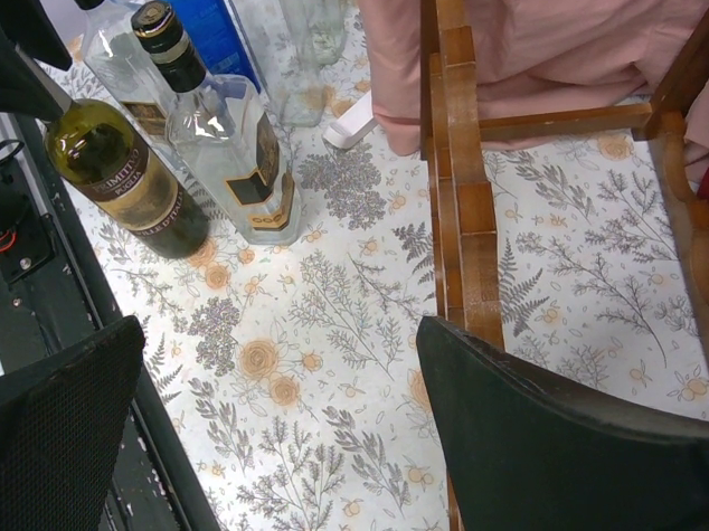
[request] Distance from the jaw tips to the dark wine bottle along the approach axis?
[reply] Estimated 236 millimetres.
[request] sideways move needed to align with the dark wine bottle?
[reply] It comes to 145 millimetres to the left.
